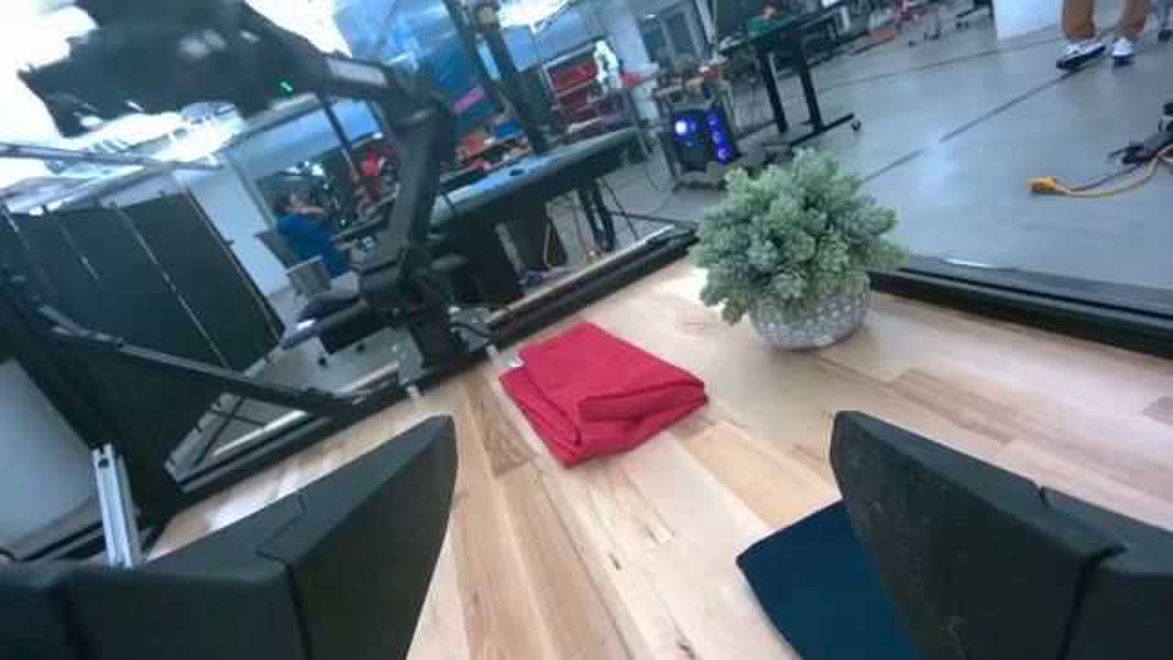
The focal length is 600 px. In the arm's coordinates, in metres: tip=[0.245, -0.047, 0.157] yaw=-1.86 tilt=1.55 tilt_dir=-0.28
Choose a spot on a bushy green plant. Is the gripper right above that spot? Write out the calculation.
Bushy green plant: pixel (792, 246)
Going straight down, the gripper lands: below the picture
Gap right in the picture ~ 0.107 m
Gap up in the picture ~ 0.300 m
Picture right, in the arm's axes = (cos(yaw), sin(yaw)) = (cos(-1.86), sin(-1.86)) = (-0.285, -0.958)
Picture up, in the arm's axes = (-sin(yaw), cos(yaw)) = (0.958, -0.285)
Move = gap right * picture right + gap up * picture up = 0.107 * (-0.285, -0.958) + 0.300 * (0.958, -0.285) = (0.257, -0.188) m
New position = tip + move = (0.245, -0.047) + (0.257, -0.188) = (0.502, -0.235) m
Length of the move = sqrt(0.257**2 + (-0.188)**2) = 0.318 m
Lined up (within 0.02 m)? 0.318 >= 0.02, so no
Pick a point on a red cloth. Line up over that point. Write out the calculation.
Red cloth: pixel (589, 415)
Going straight down, the gripper lands: below the picture
Gap right in the picture ~ -0.067 m
Gap up in the picture ~ 0.311 m
Picture right, in the arm's axes = (cos(yaw), sin(yaw)) = (cos(-1.86), sin(-1.86)) = (-0.285, -0.958)
Picture up, in the arm's axes = (-sin(yaw), cos(yaw)) = (0.958, -0.285)
Move = gap right * picture right + gap up * picture up = -0.067 * (-0.285, -0.958) + 0.311 * (0.958, -0.285) = (0.317, -0.024) m
New position = tip + move = (0.245, -0.047) + (0.317, -0.024) = (0.562, -0.071) m
Length of the move = sqrt(0.317**2 + (-0.024)**2) = 0.318 m
Lined up before moving (within 0.02 m)? 0.318 >= 0.02, so no
